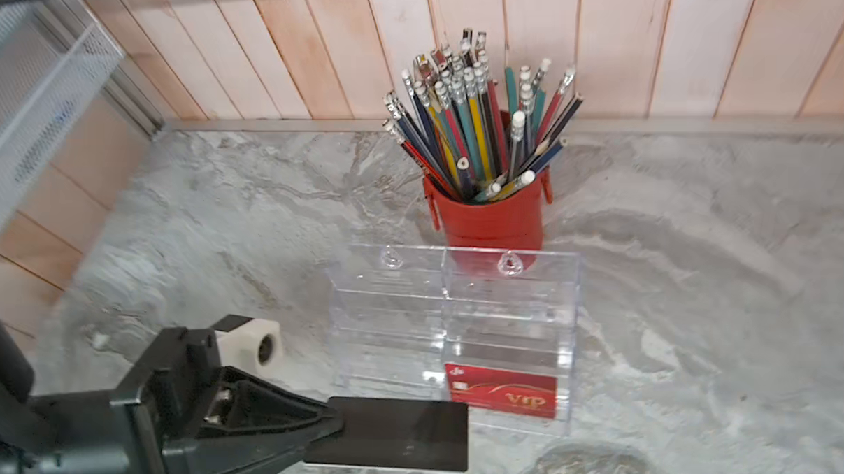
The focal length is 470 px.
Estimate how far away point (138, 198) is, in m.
0.65
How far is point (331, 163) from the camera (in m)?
0.58
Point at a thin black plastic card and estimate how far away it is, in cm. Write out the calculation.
Position in the image: (393, 435)
Edge pixels: (386, 467), (389, 398)
Apparent size = sqrt((389 - 386)^2 + (467 - 398)^2) = 69 px
True size: about 3.7 cm
Depth = focal length * true size / apparent size = 470 * 3.7 / 69 = 25.2 cm
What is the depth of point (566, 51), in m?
0.48
